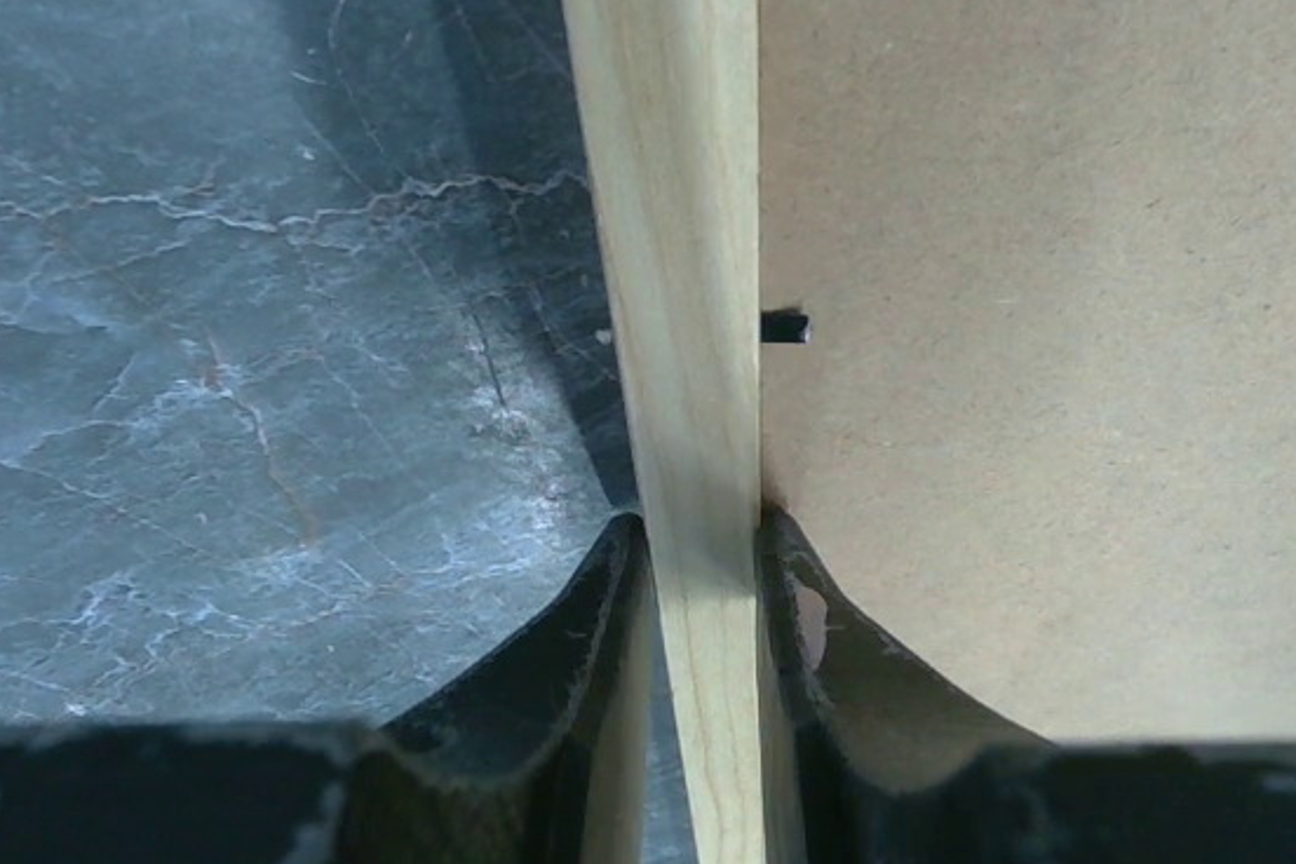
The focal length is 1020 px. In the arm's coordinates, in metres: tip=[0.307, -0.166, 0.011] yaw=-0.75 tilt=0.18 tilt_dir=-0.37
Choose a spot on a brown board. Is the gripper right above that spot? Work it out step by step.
Brown board: pixel (1229, 106)
Where the gripper would land: (702, 532)
Offset right in the image ≈ 0.060 m
Offset up in the image ≈ 0.063 m
Image right, in the arm's axes = (cos(yaw), sin(yaw)) = (cos(-0.75), sin(-0.75)) = (0.732, -0.682)
Image up, in the arm's axes = (-sin(yaw), cos(yaw)) = (0.682, 0.732)
Move = offset right × image right + offset up × image up = 0.060 × (0.732, -0.682) + 0.063 × (0.682, 0.732) = (0.087, 0.005) m
Target = tip + move = (0.307, -0.166) + (0.087, 0.005) = (0.394, -0.161) m
Distance to move = √(0.087² + 0.005²) = 0.087 m
Lined up (within 0.02 m)? 0.087 ≥ 0.02, so no
